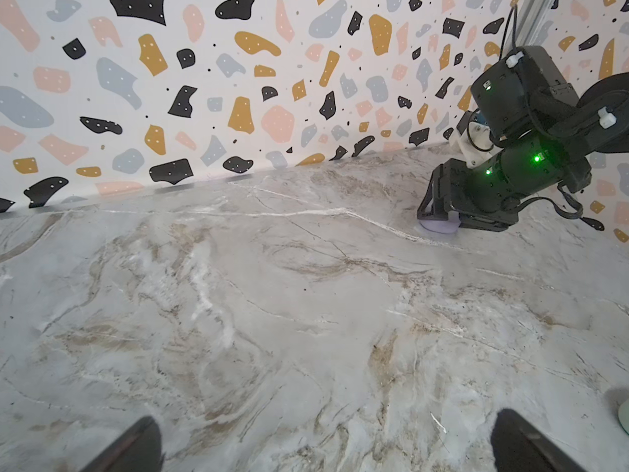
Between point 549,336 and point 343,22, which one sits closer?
point 549,336

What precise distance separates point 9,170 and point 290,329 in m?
0.38

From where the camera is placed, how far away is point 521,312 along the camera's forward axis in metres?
0.41

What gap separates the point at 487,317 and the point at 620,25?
21.22 inches

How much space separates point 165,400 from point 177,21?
1.252 feet

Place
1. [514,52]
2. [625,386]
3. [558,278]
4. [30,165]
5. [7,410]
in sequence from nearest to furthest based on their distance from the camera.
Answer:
[7,410] < [514,52] < [625,386] < [30,165] < [558,278]

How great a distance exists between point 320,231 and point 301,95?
215 mm

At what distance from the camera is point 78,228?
40.4 cm

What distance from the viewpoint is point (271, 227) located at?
0.46 m

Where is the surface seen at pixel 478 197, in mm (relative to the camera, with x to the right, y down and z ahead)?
(197, -42, 396)

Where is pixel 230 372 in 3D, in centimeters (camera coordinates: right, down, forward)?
(-7.6, 11.6, 30.7)

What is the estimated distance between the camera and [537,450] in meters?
0.07

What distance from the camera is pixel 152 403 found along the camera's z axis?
0.28m

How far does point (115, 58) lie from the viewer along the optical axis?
15.54 inches

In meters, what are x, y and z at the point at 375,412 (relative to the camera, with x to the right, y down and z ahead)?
(0.056, 0.150, 0.299)

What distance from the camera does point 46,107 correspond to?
39.2 cm

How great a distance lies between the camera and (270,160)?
0.58 metres

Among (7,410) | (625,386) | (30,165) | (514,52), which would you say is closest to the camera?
(7,410)

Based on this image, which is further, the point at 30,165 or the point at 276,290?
the point at 30,165

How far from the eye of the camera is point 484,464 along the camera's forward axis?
0.918 feet

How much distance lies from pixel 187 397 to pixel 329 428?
0.12 meters

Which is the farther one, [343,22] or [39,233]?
[343,22]

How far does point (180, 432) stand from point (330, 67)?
0.49 m
